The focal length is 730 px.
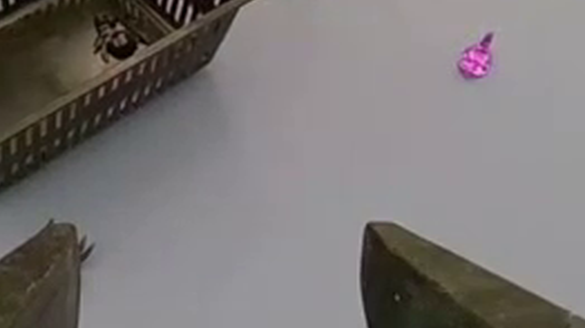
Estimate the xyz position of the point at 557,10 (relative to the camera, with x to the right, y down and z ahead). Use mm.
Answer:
(138, -83, 419)

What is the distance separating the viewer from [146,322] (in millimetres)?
275

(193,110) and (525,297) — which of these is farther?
(193,110)

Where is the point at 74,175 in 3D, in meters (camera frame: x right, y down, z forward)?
(-0.093, 0.005, 0.304)

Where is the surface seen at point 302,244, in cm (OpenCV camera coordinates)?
(0.3, 3.3, 30.8)

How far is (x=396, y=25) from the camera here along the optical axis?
391mm

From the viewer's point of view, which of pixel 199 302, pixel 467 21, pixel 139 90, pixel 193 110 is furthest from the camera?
pixel 467 21

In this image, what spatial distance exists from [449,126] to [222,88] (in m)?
0.11

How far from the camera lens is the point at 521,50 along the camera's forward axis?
15.63 inches

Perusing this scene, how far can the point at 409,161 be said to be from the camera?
13.47 inches

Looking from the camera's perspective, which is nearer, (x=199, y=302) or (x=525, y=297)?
(x=525, y=297)

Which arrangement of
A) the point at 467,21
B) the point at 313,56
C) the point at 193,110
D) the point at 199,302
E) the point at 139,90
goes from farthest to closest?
the point at 467,21
the point at 313,56
the point at 193,110
the point at 139,90
the point at 199,302

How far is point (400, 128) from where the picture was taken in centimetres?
35.2

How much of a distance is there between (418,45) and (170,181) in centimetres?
15.2

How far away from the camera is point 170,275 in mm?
288

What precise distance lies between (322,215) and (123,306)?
9.3 cm

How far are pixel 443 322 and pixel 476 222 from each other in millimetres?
250

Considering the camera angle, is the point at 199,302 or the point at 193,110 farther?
the point at 193,110

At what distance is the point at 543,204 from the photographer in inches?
13.50

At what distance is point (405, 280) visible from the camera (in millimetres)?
97

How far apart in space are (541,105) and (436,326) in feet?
1.01

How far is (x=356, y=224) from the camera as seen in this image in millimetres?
318

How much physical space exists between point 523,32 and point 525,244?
129 millimetres
